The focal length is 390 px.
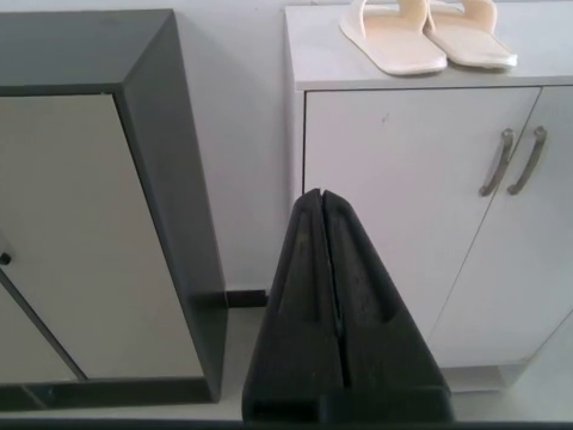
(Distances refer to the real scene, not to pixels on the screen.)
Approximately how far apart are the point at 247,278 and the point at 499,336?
0.55 meters

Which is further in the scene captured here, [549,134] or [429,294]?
[429,294]

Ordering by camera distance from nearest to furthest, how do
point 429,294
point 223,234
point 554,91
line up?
point 554,91, point 429,294, point 223,234

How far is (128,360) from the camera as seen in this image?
2.286 feet

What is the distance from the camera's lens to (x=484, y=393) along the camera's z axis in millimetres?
677

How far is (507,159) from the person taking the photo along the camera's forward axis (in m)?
0.45

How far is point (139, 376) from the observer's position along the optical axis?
2.403 ft

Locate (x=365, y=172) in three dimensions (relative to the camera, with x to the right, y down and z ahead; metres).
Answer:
(0.092, -0.049, 0.452)

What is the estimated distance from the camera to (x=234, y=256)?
0.90 metres

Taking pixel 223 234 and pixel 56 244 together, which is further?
pixel 223 234

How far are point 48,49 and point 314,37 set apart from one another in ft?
1.00

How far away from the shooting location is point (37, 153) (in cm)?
41.2

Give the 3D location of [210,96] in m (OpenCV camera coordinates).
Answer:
(-0.127, -0.199, 0.658)

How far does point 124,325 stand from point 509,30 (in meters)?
0.68

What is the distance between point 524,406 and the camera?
655mm

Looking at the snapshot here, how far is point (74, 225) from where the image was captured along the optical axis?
48.3 centimetres

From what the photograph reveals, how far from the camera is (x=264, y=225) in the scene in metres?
0.85

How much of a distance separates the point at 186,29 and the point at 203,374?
59.1 cm

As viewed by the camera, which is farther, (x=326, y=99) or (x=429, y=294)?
(x=429, y=294)

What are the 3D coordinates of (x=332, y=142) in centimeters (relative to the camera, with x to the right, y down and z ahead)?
(5.0, -7.9, 42.9)

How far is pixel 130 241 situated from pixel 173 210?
0.07 meters

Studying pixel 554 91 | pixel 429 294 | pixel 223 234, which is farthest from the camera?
pixel 223 234

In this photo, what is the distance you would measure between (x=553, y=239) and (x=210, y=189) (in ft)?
1.91
